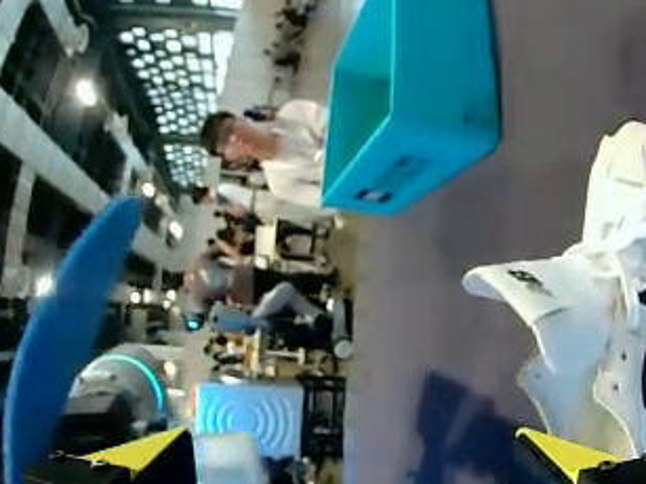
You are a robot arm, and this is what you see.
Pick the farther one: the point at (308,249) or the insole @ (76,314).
It would be the point at (308,249).

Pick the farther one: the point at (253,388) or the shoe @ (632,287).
It would be the point at (253,388).

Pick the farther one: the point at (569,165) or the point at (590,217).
It would be the point at (569,165).

